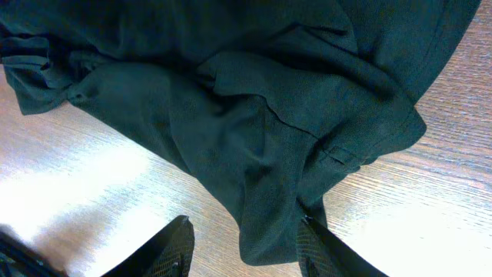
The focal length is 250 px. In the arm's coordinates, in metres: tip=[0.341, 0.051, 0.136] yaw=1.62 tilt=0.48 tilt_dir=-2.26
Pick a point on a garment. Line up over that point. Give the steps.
Garment: at (265, 91)
Where the gripper would land: (293, 169)
Error right in the picture ~ -0.024 m
Error up in the picture ~ 0.060 m
Picture right, in the arm's axes = (cos(yaw), sin(yaw)) = (cos(1.62), sin(1.62)) = (-0.049, 0.999)
Picture up, in the arm's axes = (-sin(yaw), cos(yaw)) = (-0.999, -0.049)
Move = error right * picture right + error up * picture up = -0.024 * (-0.049, 0.999) + 0.060 * (-0.999, -0.049) = (-0.059, -0.027) m
Target = tip + move = (0.341, 0.051) + (-0.059, -0.027) = (0.282, 0.024) m
Distance to move = sqrt((-0.059)**2 + (-0.027)**2) = 0.065 m
Already lined up (within 0.02 m)? 0.065 >= 0.02, so no
